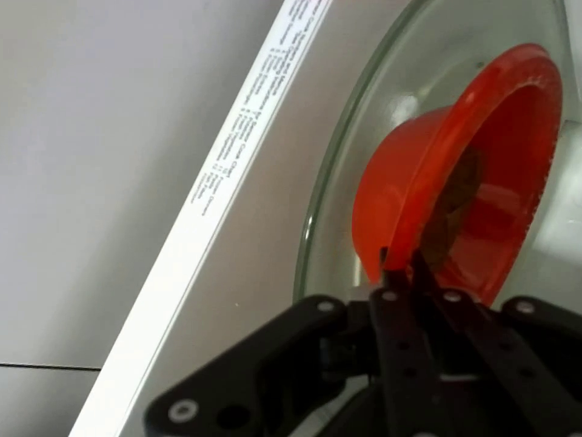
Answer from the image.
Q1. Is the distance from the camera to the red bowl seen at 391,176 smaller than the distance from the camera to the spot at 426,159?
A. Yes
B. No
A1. B. No

